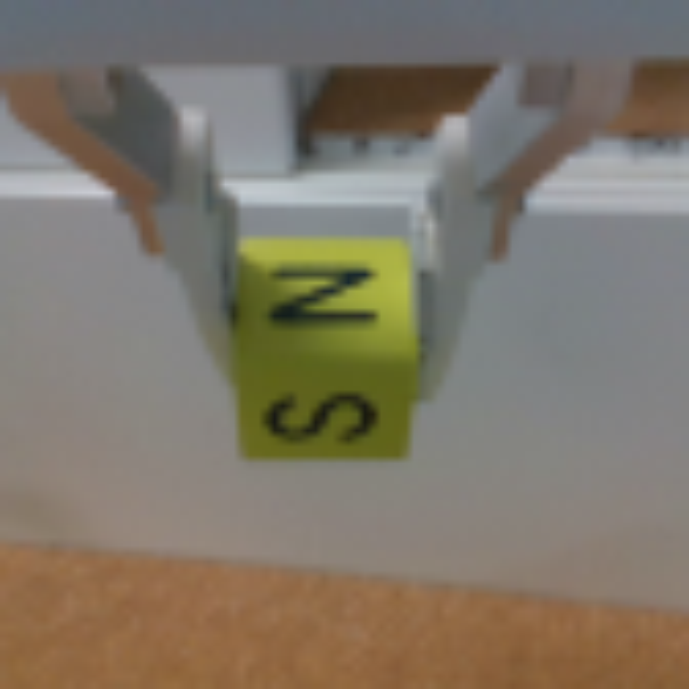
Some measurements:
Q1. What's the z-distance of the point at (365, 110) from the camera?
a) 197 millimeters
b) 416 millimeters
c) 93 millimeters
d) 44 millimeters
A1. b

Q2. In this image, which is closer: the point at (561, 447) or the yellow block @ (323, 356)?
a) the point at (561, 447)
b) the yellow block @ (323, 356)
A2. b

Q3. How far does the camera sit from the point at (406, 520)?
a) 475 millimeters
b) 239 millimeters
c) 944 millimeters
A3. a

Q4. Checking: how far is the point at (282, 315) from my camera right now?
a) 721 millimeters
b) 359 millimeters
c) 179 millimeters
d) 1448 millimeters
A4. c

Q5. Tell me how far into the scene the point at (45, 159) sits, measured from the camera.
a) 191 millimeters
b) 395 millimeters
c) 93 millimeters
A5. b

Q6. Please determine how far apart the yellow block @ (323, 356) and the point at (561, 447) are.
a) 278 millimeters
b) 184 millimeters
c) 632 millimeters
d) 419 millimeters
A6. a

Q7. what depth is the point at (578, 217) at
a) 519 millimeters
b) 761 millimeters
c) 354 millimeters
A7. c

